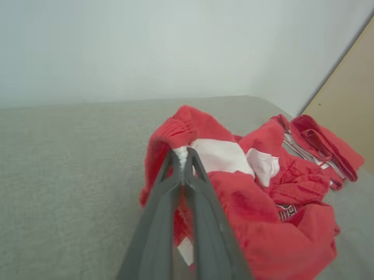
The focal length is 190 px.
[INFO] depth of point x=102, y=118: 30.9 cm.
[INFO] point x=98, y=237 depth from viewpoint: 16.0 cm.
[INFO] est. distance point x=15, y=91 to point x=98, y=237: 40.4 cm.
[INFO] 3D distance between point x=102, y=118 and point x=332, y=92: 119.0 cm.
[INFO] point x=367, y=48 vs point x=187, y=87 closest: Point x=187, y=87.
